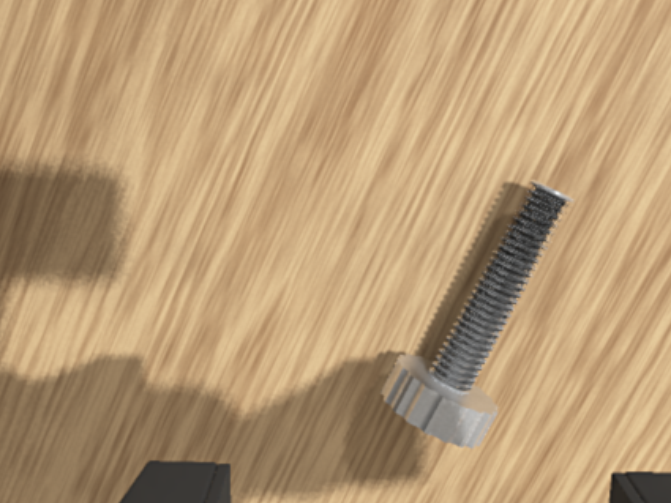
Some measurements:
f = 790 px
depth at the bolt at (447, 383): 7.8 in.
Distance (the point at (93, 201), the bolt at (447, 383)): 4.1 in.
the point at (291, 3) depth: 7.9 in.
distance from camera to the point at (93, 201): 8.2 in.
